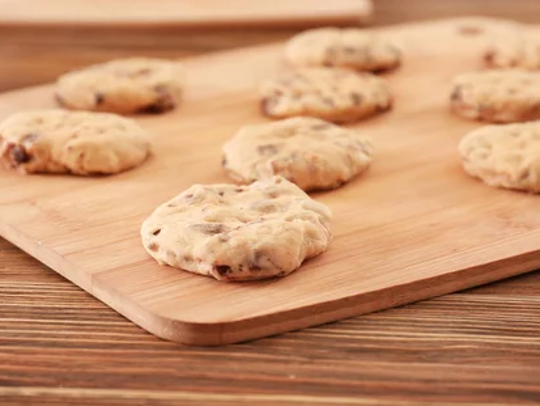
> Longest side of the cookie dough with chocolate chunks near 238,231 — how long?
Around 8.5cm.
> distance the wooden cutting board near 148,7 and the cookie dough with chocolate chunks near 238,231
Around 42.3cm.
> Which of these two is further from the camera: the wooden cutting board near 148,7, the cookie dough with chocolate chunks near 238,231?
The wooden cutting board.
